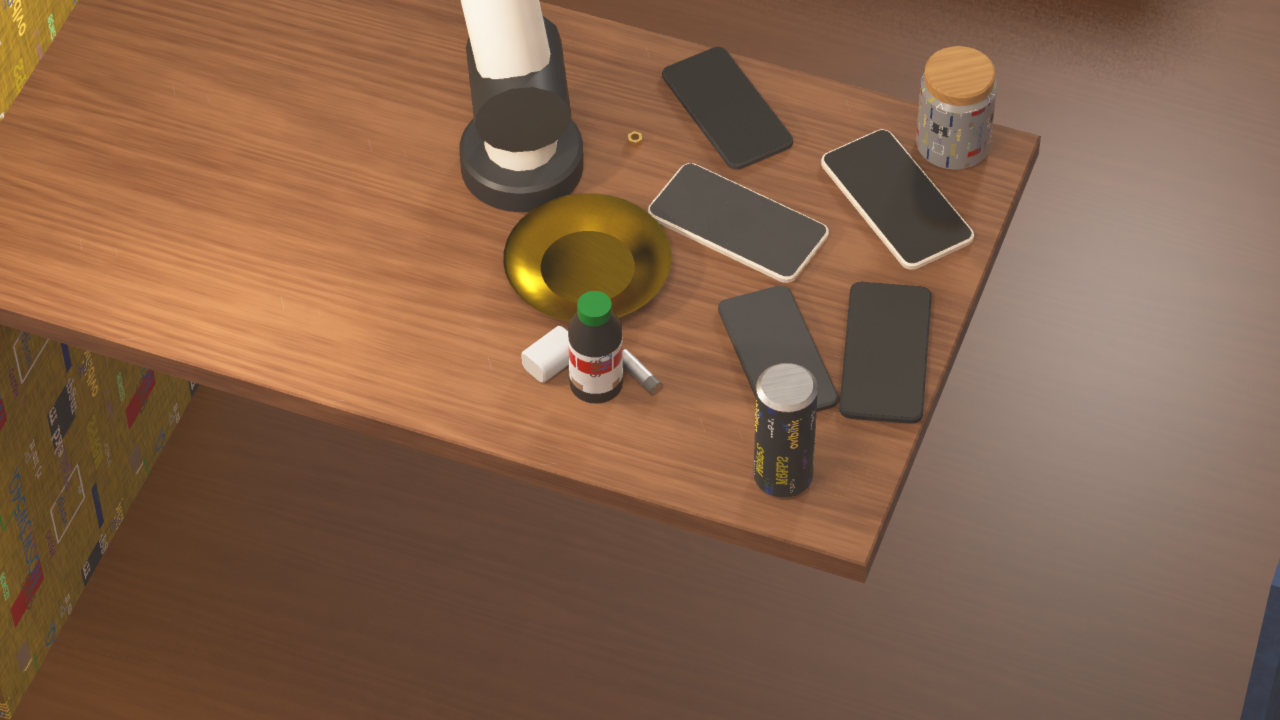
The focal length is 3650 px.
Find the depth of the can located at (785, 430).
3.15 m.
Less than 2.3 m between the lens and the phone located at (885, 352)? Reply YES or NO.
NO.
depth check: the spot at (8, 181) vs the spot at (192, 683), which is farther
The spot at (192, 683).
How far would I have to move to get from the spot at (192, 683) to the plate located at (586, 254) in a straight line?
0.88 m.
The plate located at (586, 254) closer than 5 m to the lens? Reply YES or NO.
YES.
Tell me the distance from the viewpoint to the spot at (899, 421).
3.28 m.
The can located at (785, 430) is how far from the phone located at (885, 352)?
0.21 m.
Camera distance of the spot at (967, 107)?
3.40 m.
